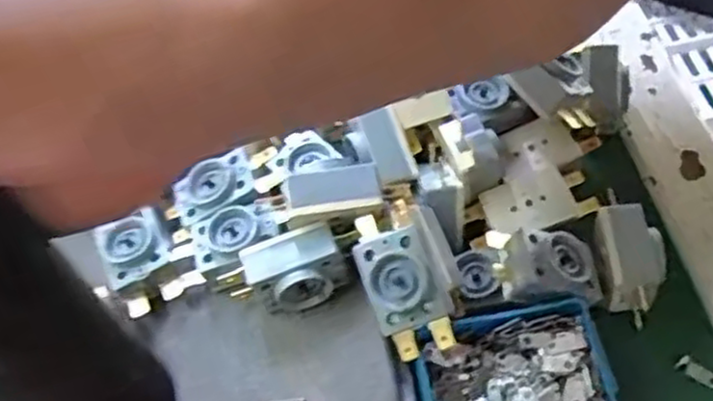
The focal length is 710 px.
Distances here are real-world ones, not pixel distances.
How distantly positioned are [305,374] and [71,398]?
0.414ft

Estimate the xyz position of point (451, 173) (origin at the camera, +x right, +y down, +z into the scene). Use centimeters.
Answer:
(4.2, -1.2, 31.3)

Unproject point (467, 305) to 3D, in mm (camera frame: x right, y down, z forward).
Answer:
(47, 44, 299)

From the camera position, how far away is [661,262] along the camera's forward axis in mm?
287

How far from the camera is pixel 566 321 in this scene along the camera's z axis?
0.281 m

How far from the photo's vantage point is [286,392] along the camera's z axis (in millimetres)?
275

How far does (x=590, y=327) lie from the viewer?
27.9 centimetres

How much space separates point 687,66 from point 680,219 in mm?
387

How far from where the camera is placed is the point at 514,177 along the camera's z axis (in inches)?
12.83

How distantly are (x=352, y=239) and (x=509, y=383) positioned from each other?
8.3cm

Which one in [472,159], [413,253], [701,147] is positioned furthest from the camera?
[701,147]

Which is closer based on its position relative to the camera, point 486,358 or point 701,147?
point 486,358

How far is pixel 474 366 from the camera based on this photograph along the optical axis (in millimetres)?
284

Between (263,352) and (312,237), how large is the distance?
0.051 meters

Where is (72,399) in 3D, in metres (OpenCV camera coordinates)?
(-0.065, 0.046, 0.163)

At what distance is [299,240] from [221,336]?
0.054 m

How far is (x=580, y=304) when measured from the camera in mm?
283

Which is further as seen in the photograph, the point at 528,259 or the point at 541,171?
the point at 541,171

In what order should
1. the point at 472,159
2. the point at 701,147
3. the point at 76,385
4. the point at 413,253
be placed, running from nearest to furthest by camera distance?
the point at 76,385, the point at 413,253, the point at 472,159, the point at 701,147

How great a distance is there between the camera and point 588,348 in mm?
275

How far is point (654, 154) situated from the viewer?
338 mm

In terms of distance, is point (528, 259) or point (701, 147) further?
point (701, 147)

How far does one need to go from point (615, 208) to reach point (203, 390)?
0.612 feet
